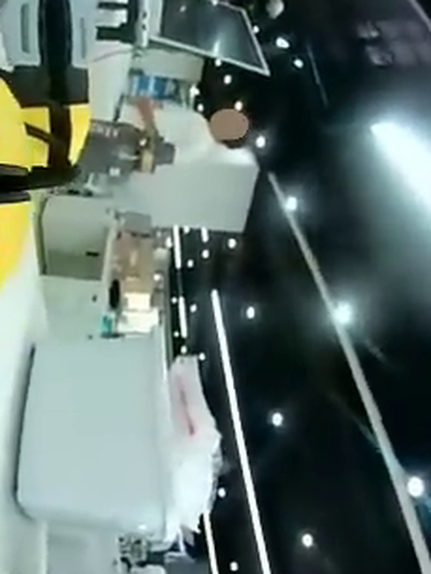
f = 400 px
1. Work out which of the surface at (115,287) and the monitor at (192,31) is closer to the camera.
monitor at (192,31)
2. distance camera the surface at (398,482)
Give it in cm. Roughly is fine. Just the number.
236
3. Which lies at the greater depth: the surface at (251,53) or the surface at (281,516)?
surface at (281,516)
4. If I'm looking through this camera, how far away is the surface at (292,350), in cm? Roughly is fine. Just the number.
453
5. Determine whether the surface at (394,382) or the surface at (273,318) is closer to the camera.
surface at (394,382)
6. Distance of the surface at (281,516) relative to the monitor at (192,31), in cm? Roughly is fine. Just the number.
498
